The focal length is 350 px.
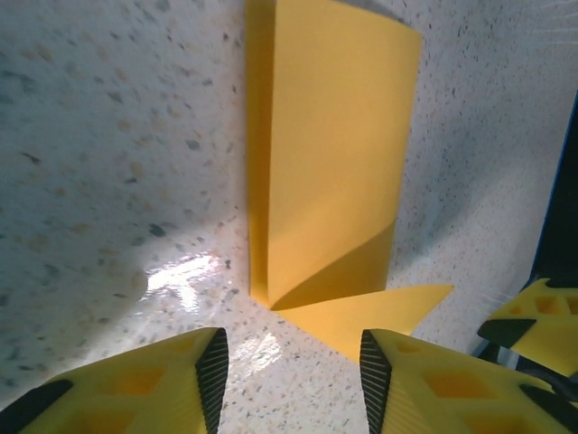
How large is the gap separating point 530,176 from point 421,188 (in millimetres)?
273

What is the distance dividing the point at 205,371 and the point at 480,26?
24.3 cm

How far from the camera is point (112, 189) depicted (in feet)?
0.289

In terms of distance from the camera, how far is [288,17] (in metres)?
0.111

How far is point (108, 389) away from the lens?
0.206 ft

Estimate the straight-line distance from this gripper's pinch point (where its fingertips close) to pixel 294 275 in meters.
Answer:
0.046

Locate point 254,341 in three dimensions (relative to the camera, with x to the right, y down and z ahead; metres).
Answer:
(-0.014, 0.049, 0.139)

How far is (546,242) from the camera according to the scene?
593mm

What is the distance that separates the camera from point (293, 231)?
0.131 meters

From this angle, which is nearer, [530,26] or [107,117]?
[107,117]

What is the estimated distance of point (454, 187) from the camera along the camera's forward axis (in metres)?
0.245

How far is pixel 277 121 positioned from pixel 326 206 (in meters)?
0.041

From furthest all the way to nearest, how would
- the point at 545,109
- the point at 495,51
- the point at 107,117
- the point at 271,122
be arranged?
the point at 545,109 → the point at 495,51 → the point at 271,122 → the point at 107,117

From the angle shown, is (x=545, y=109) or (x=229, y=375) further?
(x=545, y=109)

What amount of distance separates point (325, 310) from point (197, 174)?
0.083 metres

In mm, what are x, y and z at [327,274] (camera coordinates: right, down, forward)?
(16, 25, 151)

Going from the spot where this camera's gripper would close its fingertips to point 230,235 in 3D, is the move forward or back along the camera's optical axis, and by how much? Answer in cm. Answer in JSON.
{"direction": "forward", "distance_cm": 2.5}

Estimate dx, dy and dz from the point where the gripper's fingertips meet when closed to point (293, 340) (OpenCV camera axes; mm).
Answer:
(1, 21, 64)

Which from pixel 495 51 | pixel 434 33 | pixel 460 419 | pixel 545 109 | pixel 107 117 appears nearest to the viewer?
pixel 460 419

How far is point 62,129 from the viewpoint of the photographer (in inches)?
3.06

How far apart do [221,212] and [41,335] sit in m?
0.057

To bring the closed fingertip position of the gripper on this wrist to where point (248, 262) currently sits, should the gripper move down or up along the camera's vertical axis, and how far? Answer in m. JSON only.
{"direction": "up", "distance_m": 0.018}

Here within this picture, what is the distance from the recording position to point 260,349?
0.143 meters

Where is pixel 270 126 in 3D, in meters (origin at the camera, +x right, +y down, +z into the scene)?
(-0.006, -0.030, 0.116)

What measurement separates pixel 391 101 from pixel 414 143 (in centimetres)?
4.3

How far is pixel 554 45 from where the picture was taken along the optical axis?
1.095 ft

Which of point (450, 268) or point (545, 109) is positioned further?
point (545, 109)
